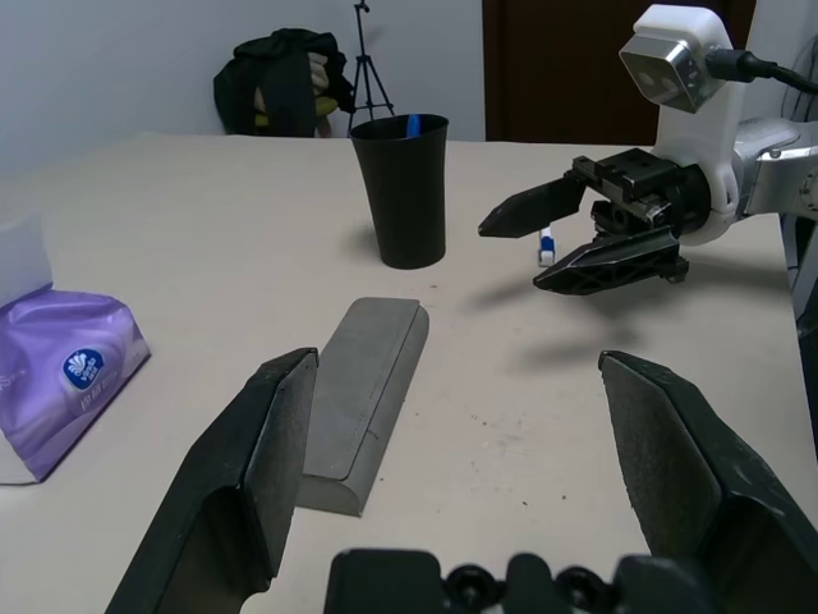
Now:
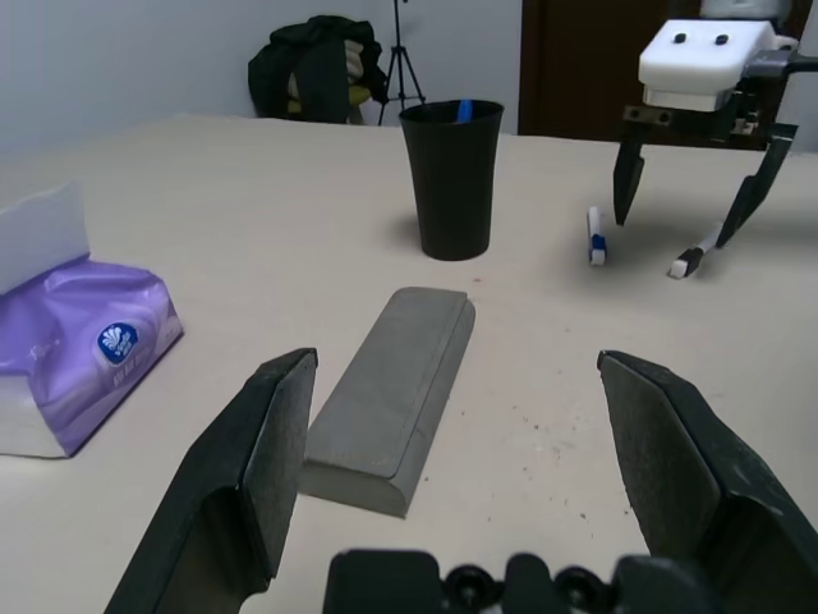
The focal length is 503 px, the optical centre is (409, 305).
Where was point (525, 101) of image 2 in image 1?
[491, 105]
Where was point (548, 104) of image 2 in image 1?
[514, 105]
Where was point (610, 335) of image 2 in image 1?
[556, 333]
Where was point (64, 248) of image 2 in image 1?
[26, 280]
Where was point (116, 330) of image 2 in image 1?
[82, 356]
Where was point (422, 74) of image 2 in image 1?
[388, 82]
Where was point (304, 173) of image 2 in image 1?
[269, 189]
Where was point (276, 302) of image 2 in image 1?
[241, 319]
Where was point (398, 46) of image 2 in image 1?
[362, 55]
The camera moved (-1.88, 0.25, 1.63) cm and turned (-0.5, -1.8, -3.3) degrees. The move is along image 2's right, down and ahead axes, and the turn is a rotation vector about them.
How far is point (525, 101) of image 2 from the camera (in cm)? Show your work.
Same point in image 1: (491, 105)
Lens distortion: small
Without the rotation = (491, 105) rotated by (0.5, 1.8, 3.3) degrees = (519, 104)
Disparity in x = 519 − 525 = -6 px, too small to triangulate
Depth ≈ 207.1 cm
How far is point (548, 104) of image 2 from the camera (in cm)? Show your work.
Same point in image 1: (514, 105)
Lens distortion: small
Without the rotation = (514, 105) rotated by (0.5, 1.8, 3.3) degrees = (543, 105)
Disparity in x = 543 − 548 = -5 px, too small to triangulate
Depth ≈ 203.4 cm
